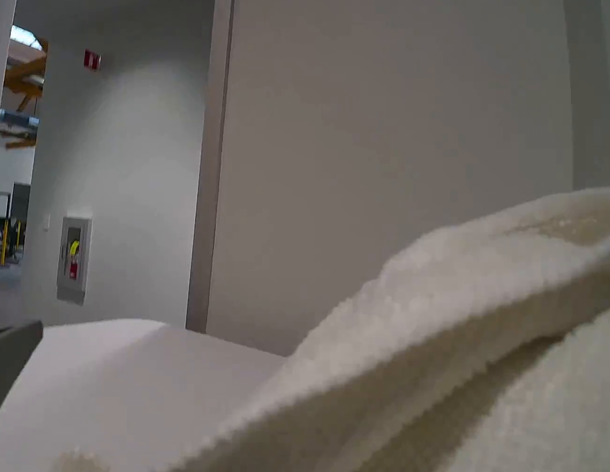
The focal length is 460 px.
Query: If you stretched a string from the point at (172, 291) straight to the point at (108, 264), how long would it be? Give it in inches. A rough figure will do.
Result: 24 inches
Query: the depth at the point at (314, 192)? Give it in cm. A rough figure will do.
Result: 60 centimetres
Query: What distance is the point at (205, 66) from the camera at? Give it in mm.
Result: 2595 millimetres
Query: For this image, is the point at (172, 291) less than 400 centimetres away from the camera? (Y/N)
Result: Y
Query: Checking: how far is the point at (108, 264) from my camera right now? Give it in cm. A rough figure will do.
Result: 292 centimetres
